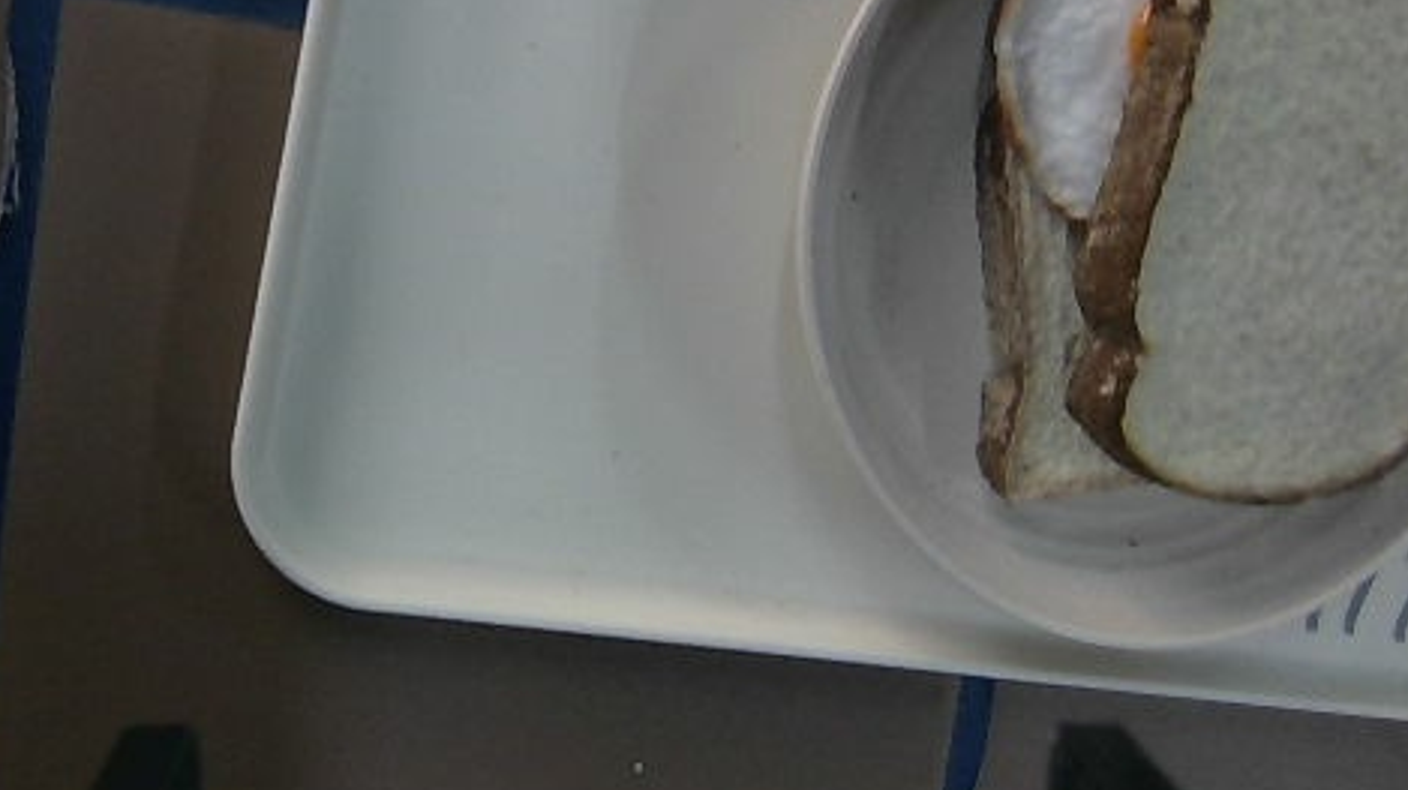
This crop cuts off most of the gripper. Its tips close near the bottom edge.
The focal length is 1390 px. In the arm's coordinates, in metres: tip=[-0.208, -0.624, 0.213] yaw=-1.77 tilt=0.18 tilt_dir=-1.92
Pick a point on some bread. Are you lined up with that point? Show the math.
Bread: at (1265, 271)
Going straight down, the gripper lands at: (435, 432)
Gap right in the image ≈ 0.170 m
Gap up in the image ≈ 0.036 m
Image right, in the arm's axes = (cos(yaw), sin(yaw)) = (cos(-1.77), sin(-1.77)) = (-0.198, -0.980)
Image up, in the arm's axes = (-sin(yaw), cos(yaw)) = (0.980, -0.198)
Move = gap right · image right + gap up · image up = 0.170 · (-0.198, -0.980) + 0.036 · (0.980, -0.198) = (0.002, -0.174) m
Target = tip + move = (-0.208, -0.624) + (0.002, -0.174) = (-0.206, -0.798) m
Length of the move = √(0.002² + (-0.174)²) = 0.174 m
Lined up (within 0.02 m)? 0.174 ≥ 0.02, so no
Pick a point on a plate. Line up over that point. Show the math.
Plate: at (1139, 566)
Going straight down, the gripper lands at: (435, 432)
Gap right in the image ≈ 0.169 m
Gap up in the image ≈ -0.040 m
Image right, in the arm's axes = (cos(yaw), sin(yaw)) = (cos(-1.77), sin(-1.77)) = (-0.198, -0.980)
Image up, in the arm's axes = (-sin(yaw), cos(yaw)) = (0.980, -0.198)
Move = gap right · image right + gap up · image up = 0.169 · (-0.198, -0.980) + (-0.040) · (0.980, -0.198) = (-0.073, -0.158) m
Target = tip + move = (-0.208, -0.624) + (-0.073, -0.158) = (-0.281, -0.782) m
Length of the move = √((-0.073)² + (-0.158)²) = 0.174 m
Lined up already (within 0.02 m)? 0.174 ≥ 0.02, so no
